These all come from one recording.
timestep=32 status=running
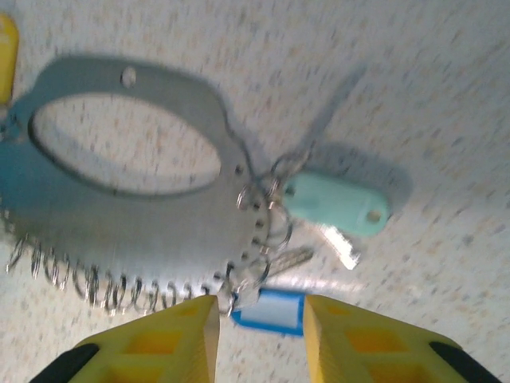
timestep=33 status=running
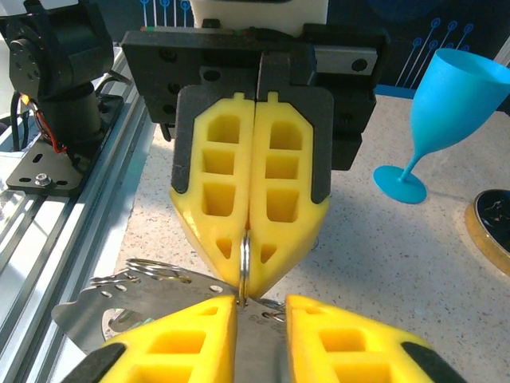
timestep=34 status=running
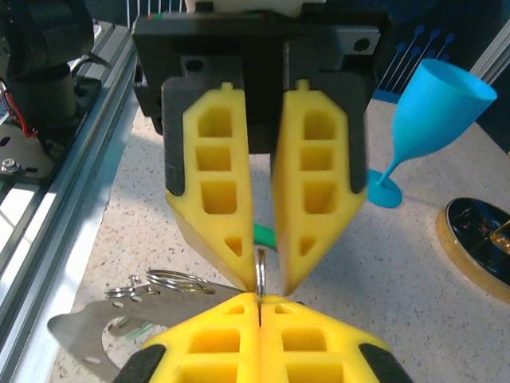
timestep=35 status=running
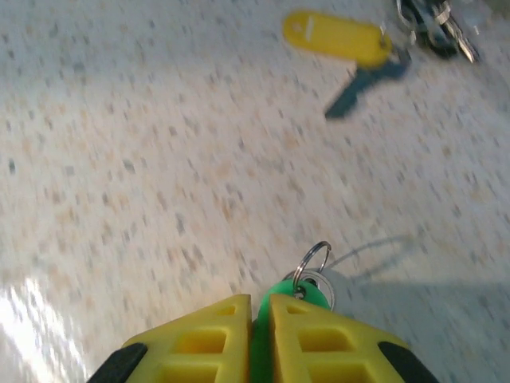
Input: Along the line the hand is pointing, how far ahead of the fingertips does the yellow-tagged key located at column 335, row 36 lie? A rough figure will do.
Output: 9 cm
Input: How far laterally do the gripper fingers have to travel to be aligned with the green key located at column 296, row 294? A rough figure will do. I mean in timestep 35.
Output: right by 1 cm
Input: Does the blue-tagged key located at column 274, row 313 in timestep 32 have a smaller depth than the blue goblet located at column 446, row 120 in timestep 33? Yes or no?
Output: yes
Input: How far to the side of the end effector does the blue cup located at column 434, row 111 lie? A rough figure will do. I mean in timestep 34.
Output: right by 18 cm
